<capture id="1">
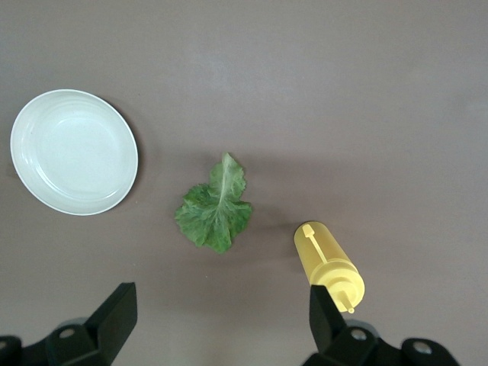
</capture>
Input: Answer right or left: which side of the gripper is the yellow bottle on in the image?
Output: Right
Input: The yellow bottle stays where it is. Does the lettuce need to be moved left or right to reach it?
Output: Right
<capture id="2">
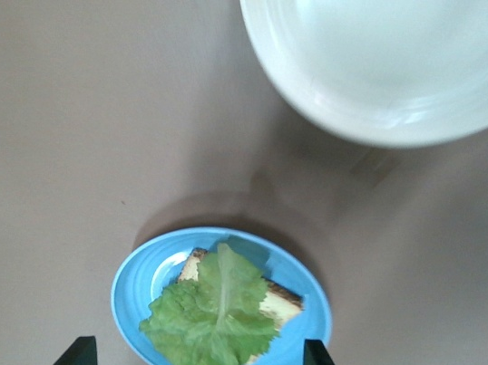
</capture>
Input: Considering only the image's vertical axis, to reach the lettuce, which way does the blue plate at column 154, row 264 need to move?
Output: Down
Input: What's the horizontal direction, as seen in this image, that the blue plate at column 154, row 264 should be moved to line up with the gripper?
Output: Right
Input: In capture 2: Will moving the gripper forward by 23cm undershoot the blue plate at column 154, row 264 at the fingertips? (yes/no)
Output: No
